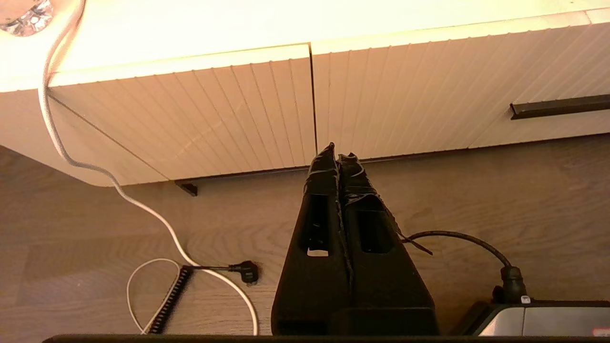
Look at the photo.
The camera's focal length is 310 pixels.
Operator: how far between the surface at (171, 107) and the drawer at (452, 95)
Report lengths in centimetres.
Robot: That's roughly 39.8 centimetres.
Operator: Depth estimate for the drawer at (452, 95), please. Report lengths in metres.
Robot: 0.457 metres, roughly.
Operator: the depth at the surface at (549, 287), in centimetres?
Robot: 64.7 centimetres or so.
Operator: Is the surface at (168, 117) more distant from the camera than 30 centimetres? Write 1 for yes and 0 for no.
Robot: 1
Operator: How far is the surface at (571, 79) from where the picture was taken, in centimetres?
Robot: Its depth is about 45.3 centimetres.
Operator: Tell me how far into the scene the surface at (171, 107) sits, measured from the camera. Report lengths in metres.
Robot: Estimated at 0.412 metres.
